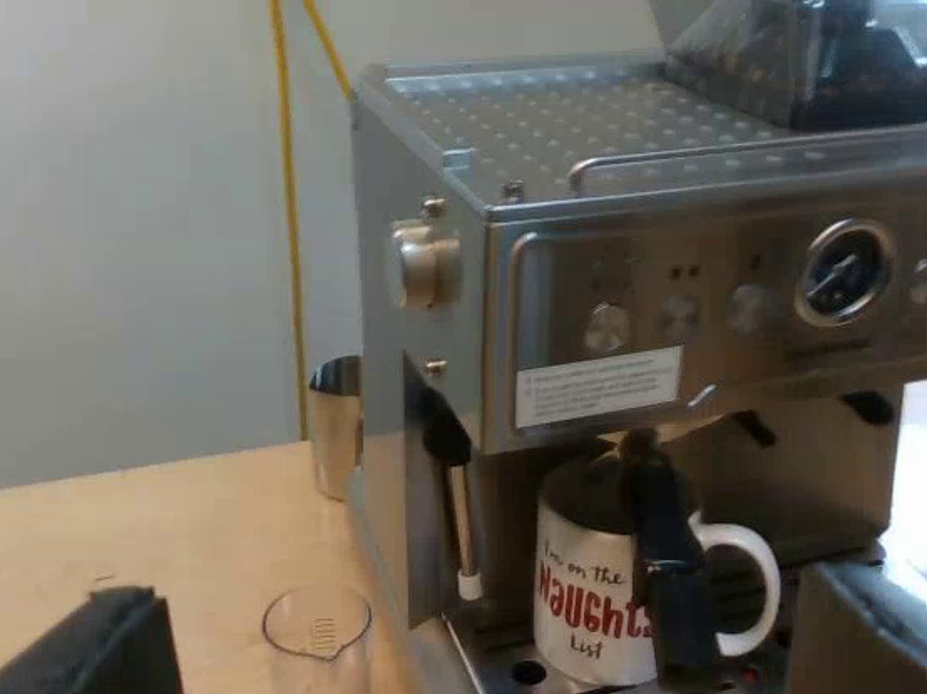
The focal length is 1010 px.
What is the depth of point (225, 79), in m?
1.103
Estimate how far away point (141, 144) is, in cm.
110.1
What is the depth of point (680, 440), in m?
0.559
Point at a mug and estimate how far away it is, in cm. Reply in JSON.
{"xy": [589, 631], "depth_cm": 50.4}
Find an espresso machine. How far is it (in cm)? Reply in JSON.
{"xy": [616, 243], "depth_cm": 36.7}
